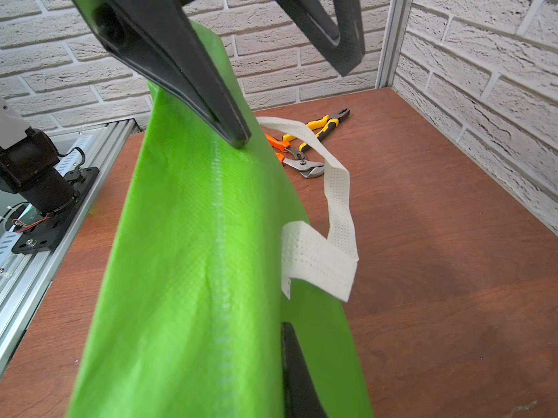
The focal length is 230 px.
How far does the spot at pixel (534,148) sit from the spot at pixel (60,34)? [cm] Return JSON. Answer: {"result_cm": 90.1}
Could you tell me how far apart the spot at pixel (247,294) and the spot at pixel (110,79) really are? [cm] Return JSON. Answer: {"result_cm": 71.5}
How far away does the spot at pixel (110,79) sit from the point where this was shot? [cm] Return JSON. Answer: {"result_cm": 56.9}
The spot at pixel (292,113) — depth? [cm] Return JSON. Answer: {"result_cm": 57.7}
